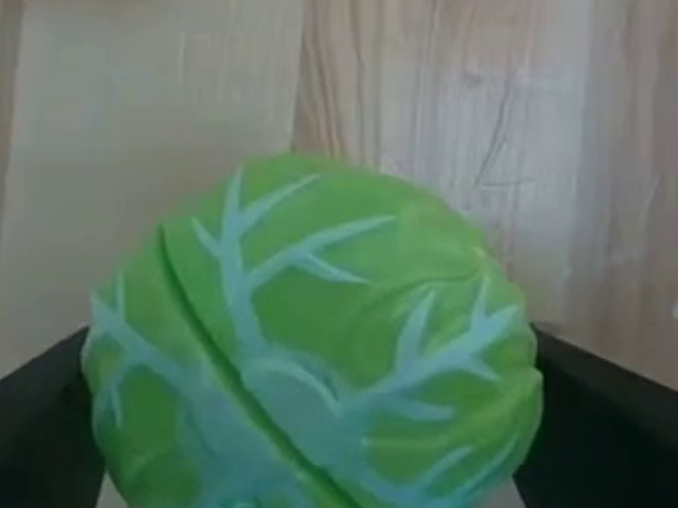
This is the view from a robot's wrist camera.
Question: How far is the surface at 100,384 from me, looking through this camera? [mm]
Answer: 83 mm

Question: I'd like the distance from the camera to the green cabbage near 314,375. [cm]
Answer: 7.6 cm

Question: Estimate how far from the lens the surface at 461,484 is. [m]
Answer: 0.081 m

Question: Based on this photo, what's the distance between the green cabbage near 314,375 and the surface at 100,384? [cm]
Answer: 2.6 cm

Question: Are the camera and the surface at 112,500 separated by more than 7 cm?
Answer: Yes

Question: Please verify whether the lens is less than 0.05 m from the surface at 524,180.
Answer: No

